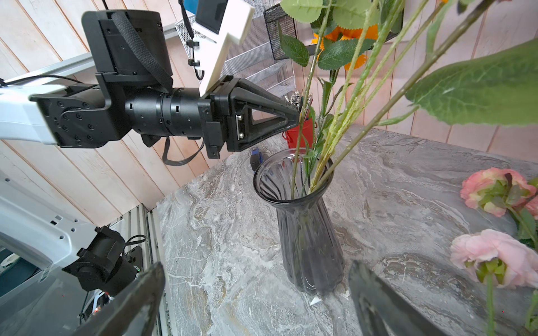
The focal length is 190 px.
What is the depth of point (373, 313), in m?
0.080
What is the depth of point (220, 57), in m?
0.179
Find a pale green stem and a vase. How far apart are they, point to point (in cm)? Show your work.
Pale green stem: at (326, 18), depth ≈ 19.6 cm
Vase: at (312, 258), depth ≈ 28.0 cm
Difference in the image plane ≈ 27.3 cm
Depth difference = 28.0 - 19.6 = 8.4 cm
Distance = √(difference in the image plane² + depth difference²) = √(27.3² + 8.4²) = 28.6 cm
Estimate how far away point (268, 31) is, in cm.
60.3
